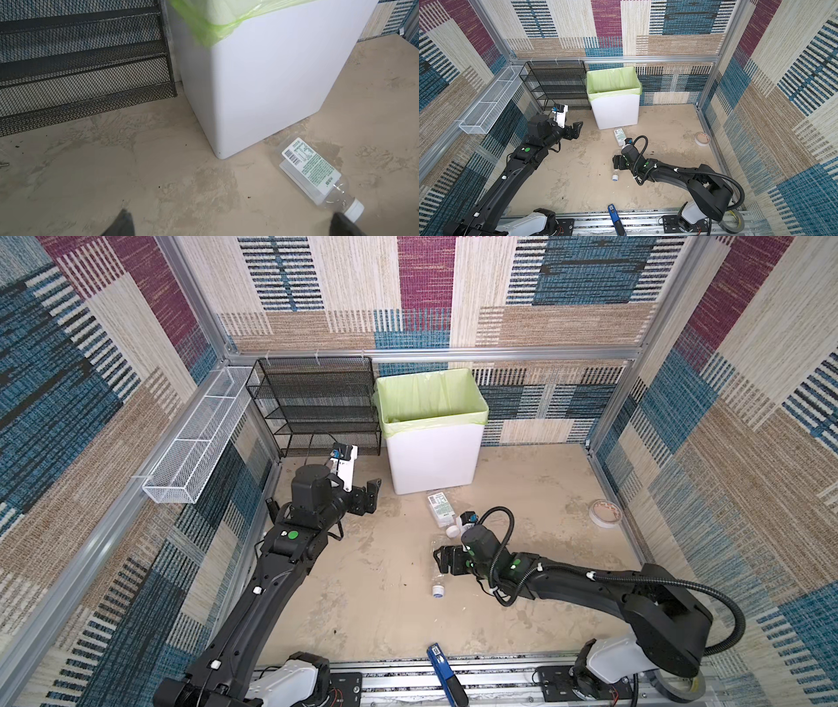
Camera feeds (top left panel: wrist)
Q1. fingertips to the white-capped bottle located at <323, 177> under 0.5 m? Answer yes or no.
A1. yes

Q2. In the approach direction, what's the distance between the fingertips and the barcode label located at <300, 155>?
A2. 0.252 m

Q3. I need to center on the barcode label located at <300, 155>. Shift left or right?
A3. right

